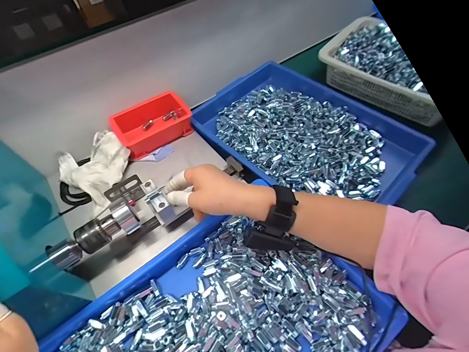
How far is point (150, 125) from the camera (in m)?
0.52
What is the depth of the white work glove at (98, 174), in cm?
48.8
